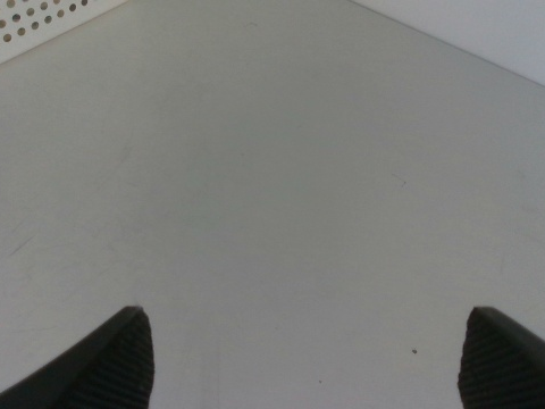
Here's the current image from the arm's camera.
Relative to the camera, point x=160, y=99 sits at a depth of 52.7cm.
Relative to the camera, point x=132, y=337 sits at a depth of 10.3cm.
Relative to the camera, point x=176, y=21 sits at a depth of 61.7cm.
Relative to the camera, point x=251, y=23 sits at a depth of 61.4cm.
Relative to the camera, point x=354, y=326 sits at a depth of 36.9cm.
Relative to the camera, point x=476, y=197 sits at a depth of 44.2cm.
